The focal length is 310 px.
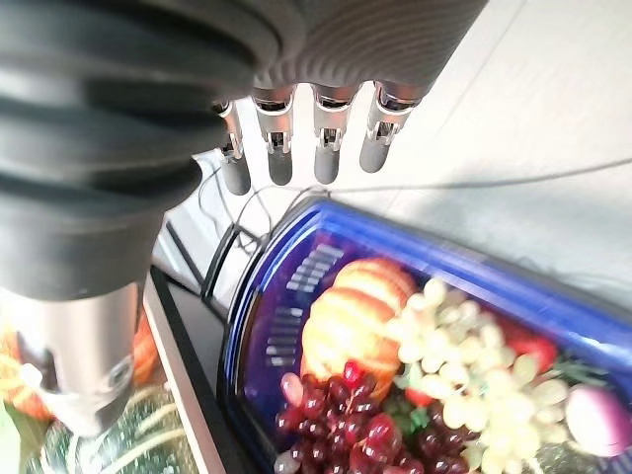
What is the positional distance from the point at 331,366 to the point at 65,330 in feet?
0.99

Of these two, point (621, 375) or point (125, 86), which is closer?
point (125, 86)

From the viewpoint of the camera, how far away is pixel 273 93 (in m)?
0.12

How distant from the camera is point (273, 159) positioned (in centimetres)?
17.9

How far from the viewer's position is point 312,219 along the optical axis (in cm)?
41.2

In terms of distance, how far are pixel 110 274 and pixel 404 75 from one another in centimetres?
8.3

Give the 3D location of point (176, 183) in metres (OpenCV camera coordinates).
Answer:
(-0.023, -0.012, 0.057)

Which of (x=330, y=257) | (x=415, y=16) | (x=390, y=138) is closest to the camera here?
(x=415, y=16)

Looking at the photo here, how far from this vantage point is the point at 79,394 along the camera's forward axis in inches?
2.58

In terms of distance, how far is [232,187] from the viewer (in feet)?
0.58

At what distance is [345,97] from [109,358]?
0.387 ft

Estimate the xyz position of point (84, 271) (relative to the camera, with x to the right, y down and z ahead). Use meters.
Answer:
(-0.036, 0.003, 0.052)

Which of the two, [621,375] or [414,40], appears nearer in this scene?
[414,40]

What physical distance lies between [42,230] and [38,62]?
0.02m

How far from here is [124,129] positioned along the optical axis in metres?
0.04

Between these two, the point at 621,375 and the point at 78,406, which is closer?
the point at 78,406

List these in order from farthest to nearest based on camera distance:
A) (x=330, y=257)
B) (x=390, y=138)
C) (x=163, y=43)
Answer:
(x=330, y=257) → (x=390, y=138) → (x=163, y=43)

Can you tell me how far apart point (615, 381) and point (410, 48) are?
0.32 m

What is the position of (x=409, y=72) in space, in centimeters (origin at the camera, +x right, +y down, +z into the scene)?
(2.8, -4.6, 8.0)

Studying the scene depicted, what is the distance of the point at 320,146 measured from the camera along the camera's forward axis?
168 millimetres

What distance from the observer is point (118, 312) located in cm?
6.1

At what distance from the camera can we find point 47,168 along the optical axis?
0.137 ft
